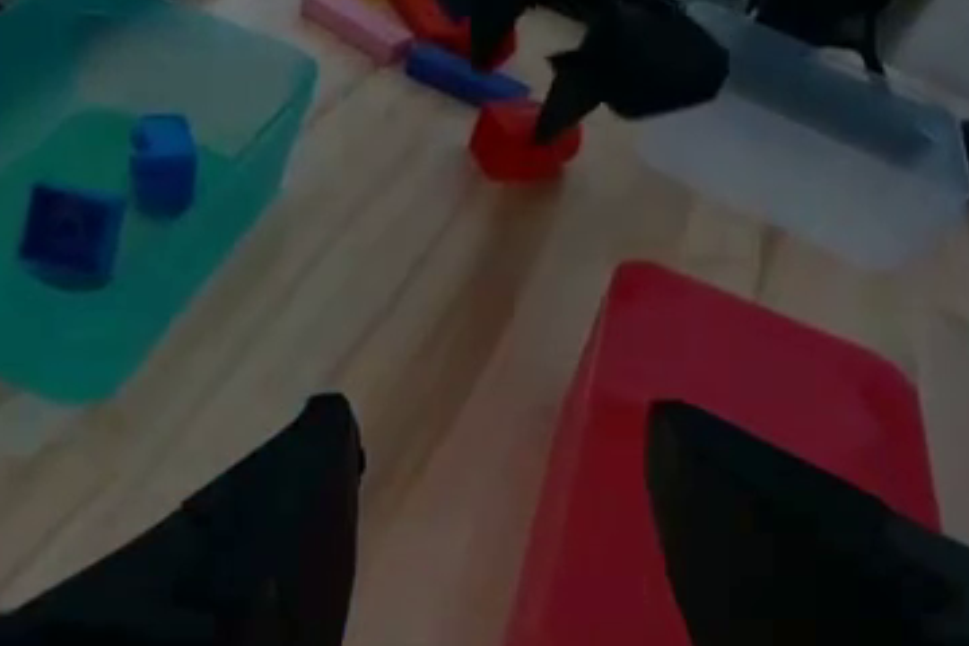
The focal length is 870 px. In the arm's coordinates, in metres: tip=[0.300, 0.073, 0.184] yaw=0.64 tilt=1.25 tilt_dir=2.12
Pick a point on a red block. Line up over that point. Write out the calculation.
Red block: at (515, 160)
Spot straight below the gripper: below the image
Gap right in the image ≈ 0.073 m
Gap up in the image ≈ 0.344 m
Image right, in the arm's axes = (cos(yaw), sin(yaw)) = (cos(0.64), sin(0.64)) = (0.802, 0.597)
Image up, in the arm's axes = (-sin(yaw), cos(yaw)) = (-0.597, 0.802)
Move = gap right × image right + gap up × image up = 0.073 × (0.802, 0.597) + 0.344 × (-0.597, 0.802) = (-0.147, 0.319) m
New position = tip + move = (0.300, 0.073) + (-0.147, 0.319) = (0.153, 0.392) m
Length of the move = √((-0.147)² + 0.319²) = 0.351 m
Lined up before moving (within 0.02 m)? 0.351 ≥ 0.02, so no
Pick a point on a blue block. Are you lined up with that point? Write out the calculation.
Blue block: at (71, 232)
Spot straight below the gripper: below the image
Gap right in the image ≈ -0.118 m
Gap up in the image ≈ 0.204 m
Image right, in the arm's axes = (cos(yaw), sin(yaw)) = (cos(0.64), sin(0.64)) = (0.802, 0.597)
Image up, in the arm's axes = (-sin(yaw), cos(yaw)) = (-0.597, 0.802)
Move = gap right × image right + gap up × image up = -0.118 × (0.802, 0.597) + 0.204 × (-0.597, 0.802) = (-0.216, 0.093) m
New position = tip + move = (0.300, 0.073) + (-0.216, 0.093) = (0.084, 0.166) m
Length of the move = √((-0.216)² + 0.093²) = 0.235 m
Lined up (within 0.02 m)? 0.235 ≥ 0.02, so no
